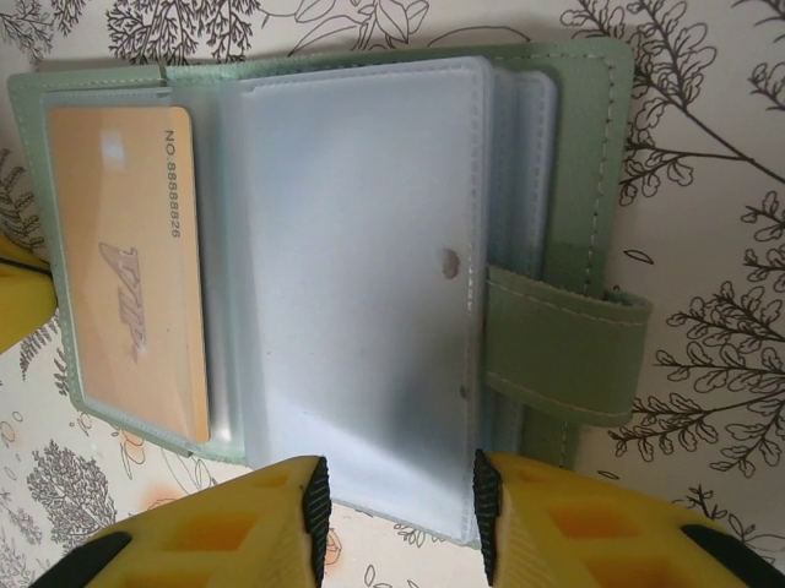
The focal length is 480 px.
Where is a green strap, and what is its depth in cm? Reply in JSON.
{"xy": [562, 349], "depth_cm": 8.4}
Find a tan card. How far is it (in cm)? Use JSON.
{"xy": [124, 159], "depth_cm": 12.0}
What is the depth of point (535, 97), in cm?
8.3
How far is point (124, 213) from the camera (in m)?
0.12
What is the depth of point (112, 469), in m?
0.17
